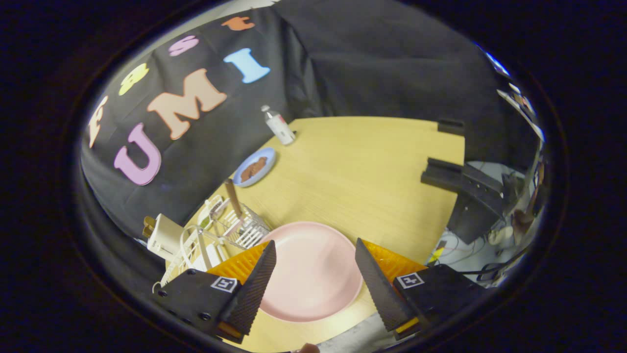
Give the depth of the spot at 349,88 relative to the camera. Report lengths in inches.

Depth: 32.9 in.

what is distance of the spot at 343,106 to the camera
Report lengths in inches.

Roughly 39.4 in.

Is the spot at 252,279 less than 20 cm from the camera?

yes

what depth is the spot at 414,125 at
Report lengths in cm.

Close to 32.9 cm.

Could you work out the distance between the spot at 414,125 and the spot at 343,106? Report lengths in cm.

That's roughly 81.1 cm.

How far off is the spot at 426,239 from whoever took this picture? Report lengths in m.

0.163 m or so.

